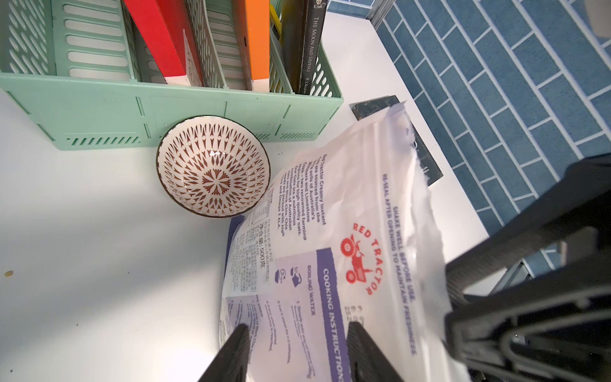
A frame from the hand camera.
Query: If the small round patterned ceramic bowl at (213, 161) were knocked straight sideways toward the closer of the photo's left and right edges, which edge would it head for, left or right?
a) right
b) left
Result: b
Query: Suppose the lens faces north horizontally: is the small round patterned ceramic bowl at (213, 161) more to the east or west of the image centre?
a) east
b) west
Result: b
